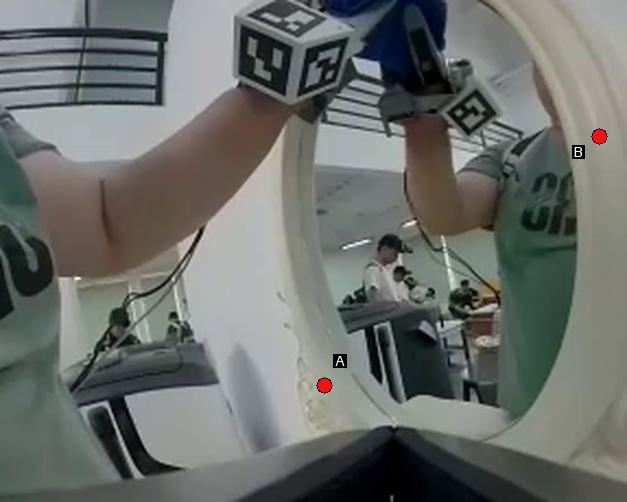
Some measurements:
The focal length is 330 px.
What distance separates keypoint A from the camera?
roughly 53.4 centimeters

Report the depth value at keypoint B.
roughly 15.0 centimeters

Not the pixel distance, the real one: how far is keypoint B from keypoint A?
roughly 51.3 centimeters

